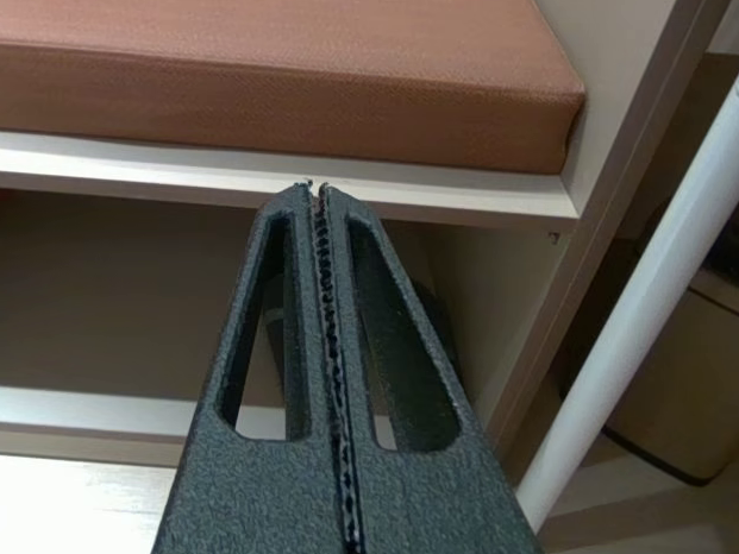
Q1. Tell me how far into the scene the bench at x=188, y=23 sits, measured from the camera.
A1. 639 mm.

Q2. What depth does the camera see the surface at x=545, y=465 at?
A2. 799 mm.

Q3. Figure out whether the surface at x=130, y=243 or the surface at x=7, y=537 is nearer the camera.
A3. The surface at x=7, y=537.

